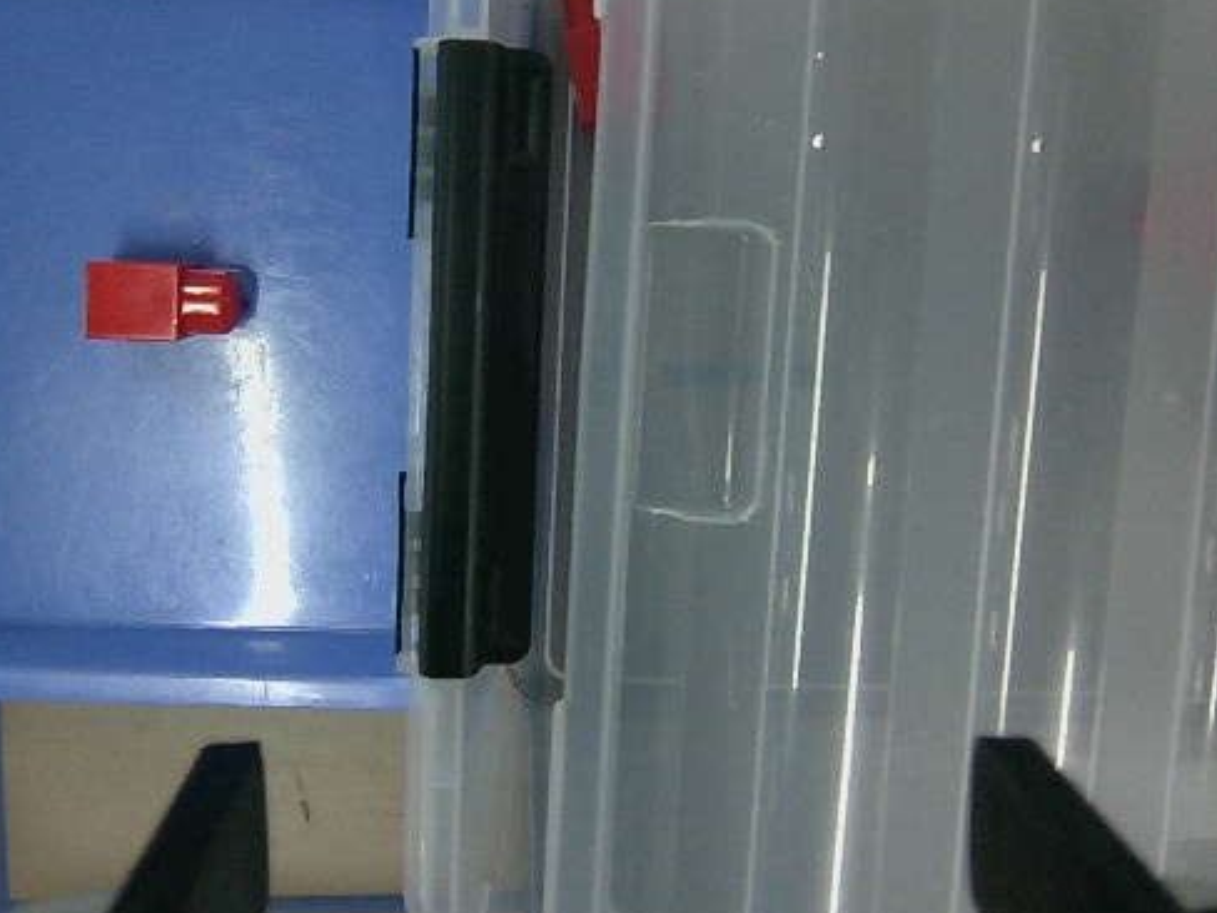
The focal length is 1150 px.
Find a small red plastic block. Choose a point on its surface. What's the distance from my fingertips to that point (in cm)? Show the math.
Where the fingertips would meet: pixel (624, 751), depth ≈ 16.0 cm
Small red plastic block: pixel (138, 300), depth ≈ 45.4 cm
Ahead = object depth - fingertip depth = 45.4 - 16.0 = 29.4 cm
Right of the fingertips ≈ -16.9 cm
Down from the fingertips ≈ -7.0 cm
Straight-line distance = √(ahead² + right² + down²) = √(29.4² + (-16.9)² + (-7.0)²) = 34.6 cm
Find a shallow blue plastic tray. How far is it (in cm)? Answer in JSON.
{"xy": [83, 68], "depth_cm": 47.8}
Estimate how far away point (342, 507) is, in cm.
49.7
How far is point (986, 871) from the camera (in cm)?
14.1
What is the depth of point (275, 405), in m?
0.49
